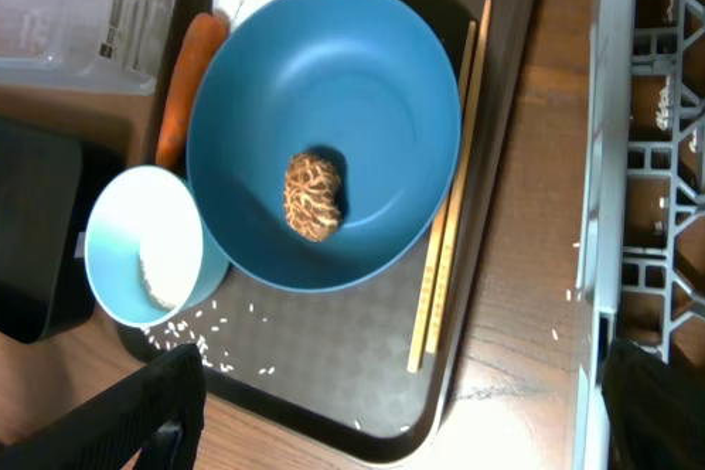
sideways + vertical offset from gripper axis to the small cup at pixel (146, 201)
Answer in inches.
8 inches to the left, 3 inches down

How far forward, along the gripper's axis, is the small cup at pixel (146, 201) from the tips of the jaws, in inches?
roughly 10 inches

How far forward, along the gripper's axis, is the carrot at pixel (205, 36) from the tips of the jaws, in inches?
roughly 12 inches

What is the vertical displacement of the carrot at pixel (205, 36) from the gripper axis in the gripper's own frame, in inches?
2 inches up

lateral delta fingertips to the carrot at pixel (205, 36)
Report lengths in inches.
6 inches to the left

